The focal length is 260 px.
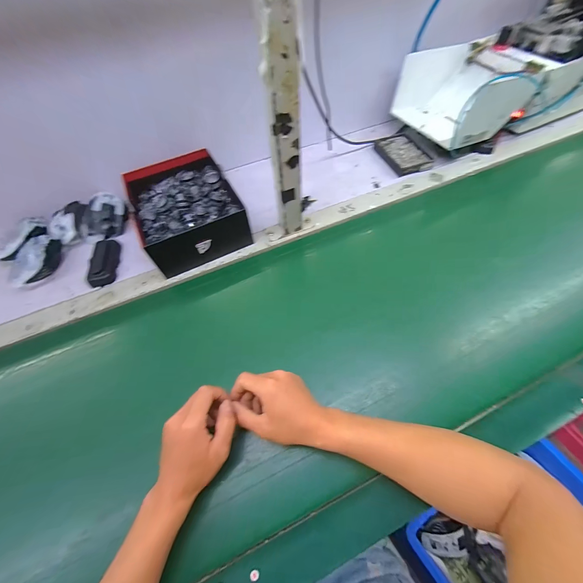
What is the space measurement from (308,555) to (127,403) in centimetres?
56.7

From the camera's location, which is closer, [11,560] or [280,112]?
[280,112]

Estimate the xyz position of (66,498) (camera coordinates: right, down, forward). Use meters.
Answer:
(-0.501, 0.460, 0.586)

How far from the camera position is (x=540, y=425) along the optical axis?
0.35 m

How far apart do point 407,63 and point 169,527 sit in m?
0.95

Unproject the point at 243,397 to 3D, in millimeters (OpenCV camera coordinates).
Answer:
(-65, 144, 358)

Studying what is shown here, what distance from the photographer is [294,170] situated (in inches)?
16.93

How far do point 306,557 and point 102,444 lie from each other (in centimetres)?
59.5

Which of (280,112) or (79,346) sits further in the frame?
(79,346)

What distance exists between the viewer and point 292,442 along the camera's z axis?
1.017 feet

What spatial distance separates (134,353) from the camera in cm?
55.9

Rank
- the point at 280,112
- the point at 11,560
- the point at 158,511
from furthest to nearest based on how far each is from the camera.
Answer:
1. the point at 11,560
2. the point at 280,112
3. the point at 158,511

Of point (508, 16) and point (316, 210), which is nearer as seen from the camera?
point (316, 210)

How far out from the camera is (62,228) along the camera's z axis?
539mm

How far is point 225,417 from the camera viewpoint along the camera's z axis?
1.017 ft

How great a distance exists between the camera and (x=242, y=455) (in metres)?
0.35

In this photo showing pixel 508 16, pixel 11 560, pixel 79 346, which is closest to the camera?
pixel 79 346

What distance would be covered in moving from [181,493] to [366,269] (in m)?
0.52

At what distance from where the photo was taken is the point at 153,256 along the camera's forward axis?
449mm

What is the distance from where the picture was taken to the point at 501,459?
26.8 centimetres

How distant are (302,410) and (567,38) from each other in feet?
2.96

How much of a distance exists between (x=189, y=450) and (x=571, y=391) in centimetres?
49.6

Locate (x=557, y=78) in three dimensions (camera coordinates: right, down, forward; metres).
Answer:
(0.576, -0.461, 0.570)
